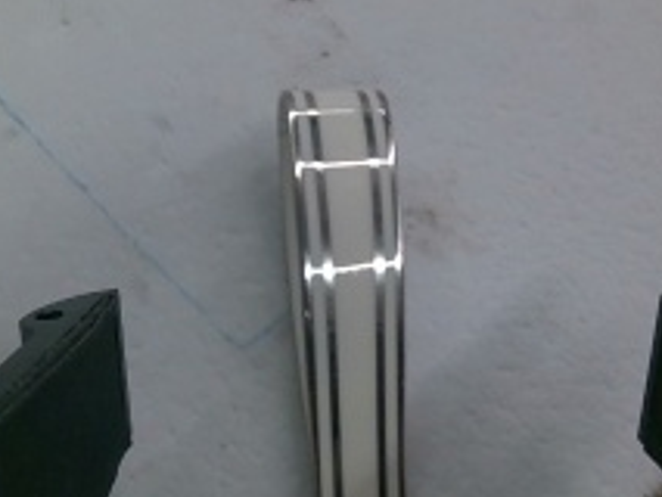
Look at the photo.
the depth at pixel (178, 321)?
11.8 cm
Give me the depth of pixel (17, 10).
13.4 cm
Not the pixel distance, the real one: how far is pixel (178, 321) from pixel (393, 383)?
3.9 cm
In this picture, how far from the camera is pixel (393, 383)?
10.7 cm
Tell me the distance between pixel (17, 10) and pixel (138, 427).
8.5 cm
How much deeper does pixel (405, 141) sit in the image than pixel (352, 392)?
3.2 cm
